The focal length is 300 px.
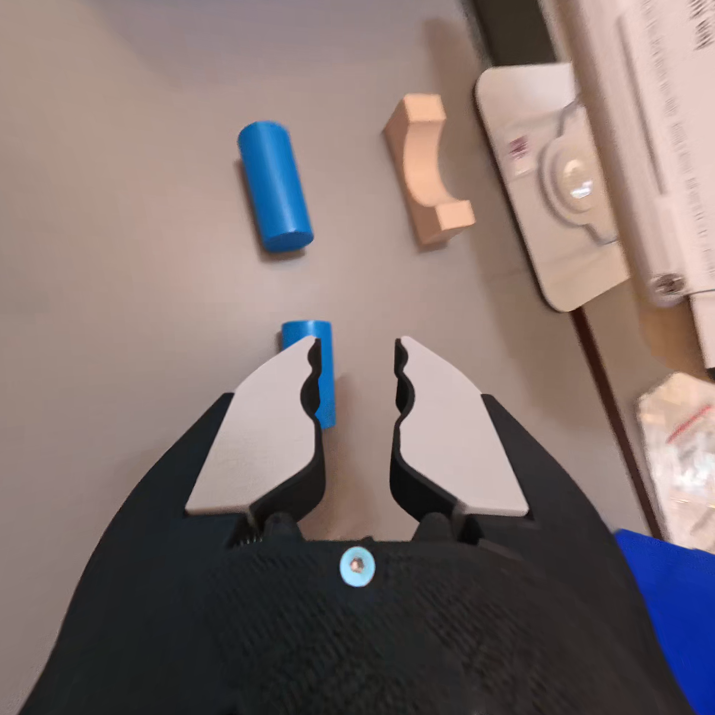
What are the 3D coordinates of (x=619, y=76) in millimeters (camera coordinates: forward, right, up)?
(152, 132, 142)

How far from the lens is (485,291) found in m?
0.253

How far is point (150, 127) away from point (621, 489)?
1.587ft

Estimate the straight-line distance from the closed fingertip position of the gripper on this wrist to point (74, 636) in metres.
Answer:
0.119

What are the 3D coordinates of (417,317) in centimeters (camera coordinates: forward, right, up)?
(22.6, 4.5, 3.0)

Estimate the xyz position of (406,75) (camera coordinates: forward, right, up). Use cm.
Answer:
(23.4, 3.9, 22.0)

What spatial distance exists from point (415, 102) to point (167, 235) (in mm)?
179

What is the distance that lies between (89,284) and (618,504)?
0.464 meters

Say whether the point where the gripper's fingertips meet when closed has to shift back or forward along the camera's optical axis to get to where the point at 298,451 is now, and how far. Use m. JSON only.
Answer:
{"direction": "back", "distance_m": 0.070}

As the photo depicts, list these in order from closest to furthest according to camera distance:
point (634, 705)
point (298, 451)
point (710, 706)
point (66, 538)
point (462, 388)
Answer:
1. point (634, 705)
2. point (298, 451)
3. point (462, 388)
4. point (66, 538)
5. point (710, 706)

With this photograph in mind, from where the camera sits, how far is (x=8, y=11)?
146mm

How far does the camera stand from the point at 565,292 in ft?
0.931

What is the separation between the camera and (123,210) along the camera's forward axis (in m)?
0.160

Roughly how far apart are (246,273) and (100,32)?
14.2cm

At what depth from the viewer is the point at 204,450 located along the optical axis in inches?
2.95

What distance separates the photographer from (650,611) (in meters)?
0.220

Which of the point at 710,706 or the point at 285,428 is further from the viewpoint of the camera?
the point at 710,706

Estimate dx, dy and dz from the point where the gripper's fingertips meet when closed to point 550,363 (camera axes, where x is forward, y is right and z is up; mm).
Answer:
(132, 178, -13)

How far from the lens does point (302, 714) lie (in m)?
0.037

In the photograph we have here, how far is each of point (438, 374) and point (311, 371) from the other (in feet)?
0.142

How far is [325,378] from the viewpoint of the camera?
0.170m

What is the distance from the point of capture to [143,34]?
0.167m

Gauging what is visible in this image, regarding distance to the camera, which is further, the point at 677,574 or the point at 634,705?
the point at 677,574

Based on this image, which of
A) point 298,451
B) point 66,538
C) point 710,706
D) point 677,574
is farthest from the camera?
point 677,574

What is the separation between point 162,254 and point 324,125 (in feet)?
0.454

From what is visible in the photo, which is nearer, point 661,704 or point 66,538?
point 661,704

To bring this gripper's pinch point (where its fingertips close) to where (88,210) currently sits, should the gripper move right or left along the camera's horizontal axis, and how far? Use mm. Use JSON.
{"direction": "left", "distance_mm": 138}
